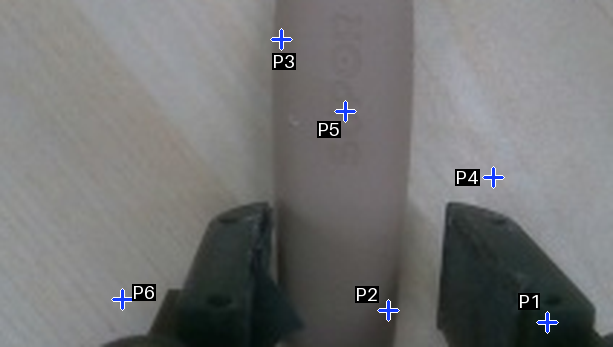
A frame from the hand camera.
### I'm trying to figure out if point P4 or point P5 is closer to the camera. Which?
point P5

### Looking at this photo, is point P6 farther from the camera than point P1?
Yes

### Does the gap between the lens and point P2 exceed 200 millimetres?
No

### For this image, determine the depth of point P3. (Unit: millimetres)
106

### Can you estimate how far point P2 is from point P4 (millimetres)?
44

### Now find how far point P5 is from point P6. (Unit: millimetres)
61

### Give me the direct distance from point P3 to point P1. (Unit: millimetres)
62

